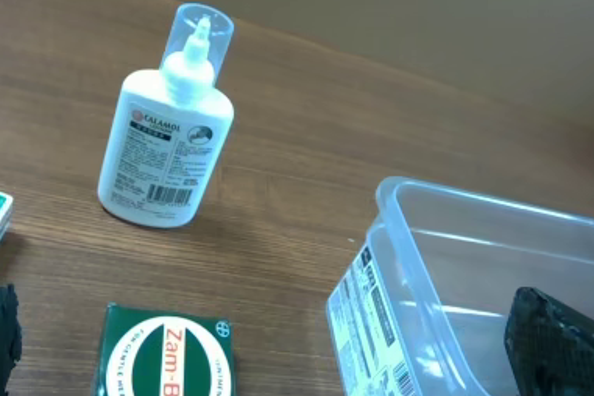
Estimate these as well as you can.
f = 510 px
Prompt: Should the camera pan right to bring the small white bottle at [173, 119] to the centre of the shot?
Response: no

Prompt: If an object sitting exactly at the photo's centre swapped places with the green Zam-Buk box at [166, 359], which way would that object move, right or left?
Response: left

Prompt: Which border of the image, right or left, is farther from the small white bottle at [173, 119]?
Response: right

